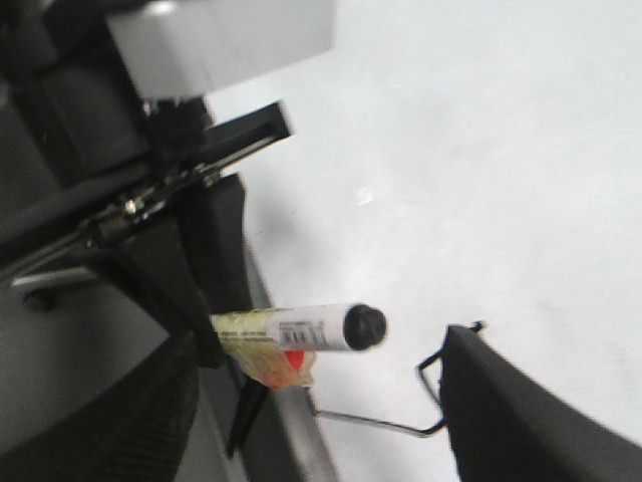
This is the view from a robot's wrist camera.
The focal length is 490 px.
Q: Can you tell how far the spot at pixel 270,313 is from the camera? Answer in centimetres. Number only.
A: 17.4
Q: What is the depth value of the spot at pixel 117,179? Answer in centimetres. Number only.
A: 17.1
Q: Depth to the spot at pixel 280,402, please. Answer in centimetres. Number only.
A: 30.2
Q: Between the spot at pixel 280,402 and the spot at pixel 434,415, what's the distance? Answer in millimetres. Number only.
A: 95
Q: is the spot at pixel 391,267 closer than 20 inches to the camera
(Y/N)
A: Y
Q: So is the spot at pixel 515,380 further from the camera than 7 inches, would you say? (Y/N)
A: N
